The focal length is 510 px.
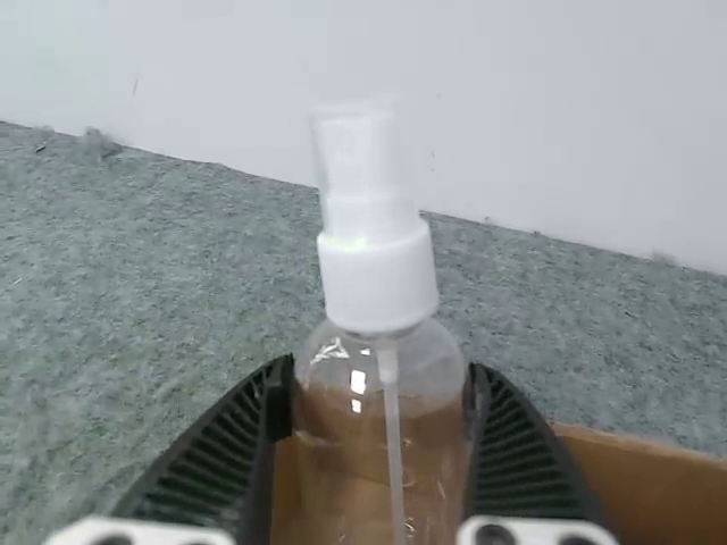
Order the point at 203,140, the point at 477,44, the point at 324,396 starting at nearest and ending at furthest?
the point at 324,396, the point at 477,44, the point at 203,140

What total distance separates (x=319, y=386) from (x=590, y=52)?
0.316m

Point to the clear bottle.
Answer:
(381, 397)

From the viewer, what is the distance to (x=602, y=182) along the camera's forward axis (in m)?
0.384

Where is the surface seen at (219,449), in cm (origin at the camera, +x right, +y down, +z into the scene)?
(-2.8, 3.2, 9.4)

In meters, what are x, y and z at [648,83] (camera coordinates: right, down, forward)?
(0.178, -0.124, 0.334)

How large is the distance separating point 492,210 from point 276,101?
0.207 m

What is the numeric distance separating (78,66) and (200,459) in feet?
1.726

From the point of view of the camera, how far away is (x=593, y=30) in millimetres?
325

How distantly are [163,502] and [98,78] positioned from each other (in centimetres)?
52.1

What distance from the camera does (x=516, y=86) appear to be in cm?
36.6

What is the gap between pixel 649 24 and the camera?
31.3 cm

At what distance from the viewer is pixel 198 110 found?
47.4 centimetres

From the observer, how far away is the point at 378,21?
1.212ft

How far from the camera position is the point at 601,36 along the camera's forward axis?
326 mm

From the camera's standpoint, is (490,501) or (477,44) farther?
(477,44)

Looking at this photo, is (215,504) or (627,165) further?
(627,165)

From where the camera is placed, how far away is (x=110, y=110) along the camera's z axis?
50.8 centimetres
